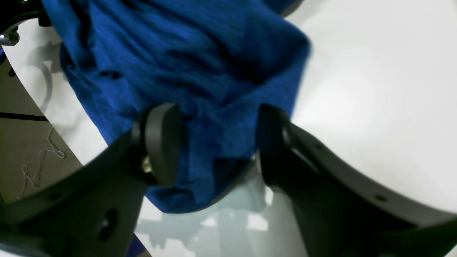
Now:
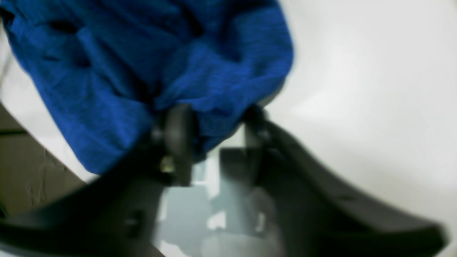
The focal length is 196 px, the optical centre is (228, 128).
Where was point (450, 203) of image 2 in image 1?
out of view
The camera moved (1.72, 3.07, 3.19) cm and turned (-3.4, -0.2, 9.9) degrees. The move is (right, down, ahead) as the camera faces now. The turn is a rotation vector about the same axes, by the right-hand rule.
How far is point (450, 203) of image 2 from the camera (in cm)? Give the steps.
Same point in image 1: out of view, so can't triangulate
Estimated depth ≈ 9.6 cm
